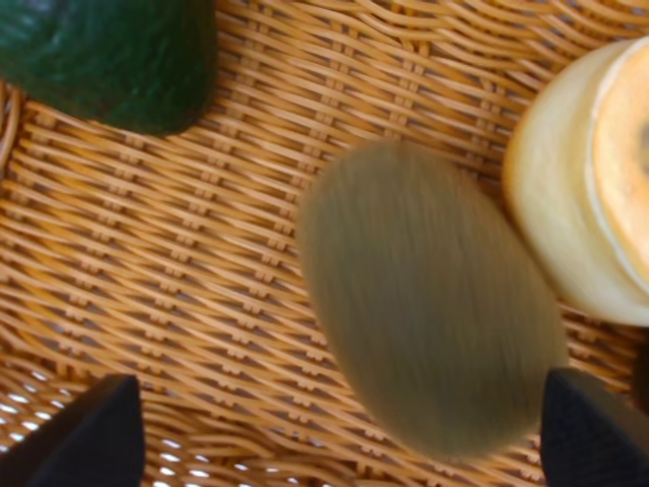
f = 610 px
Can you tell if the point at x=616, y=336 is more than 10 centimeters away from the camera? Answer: yes
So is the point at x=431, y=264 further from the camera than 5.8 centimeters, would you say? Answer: yes
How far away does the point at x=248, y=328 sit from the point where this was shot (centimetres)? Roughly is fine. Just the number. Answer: 19
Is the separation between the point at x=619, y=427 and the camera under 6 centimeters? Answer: no
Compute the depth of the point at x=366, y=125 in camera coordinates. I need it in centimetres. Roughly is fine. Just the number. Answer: 18
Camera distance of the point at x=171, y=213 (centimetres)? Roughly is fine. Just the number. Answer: 18
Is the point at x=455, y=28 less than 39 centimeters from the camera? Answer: yes
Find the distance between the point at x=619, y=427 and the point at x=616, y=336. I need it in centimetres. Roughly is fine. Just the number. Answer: 10
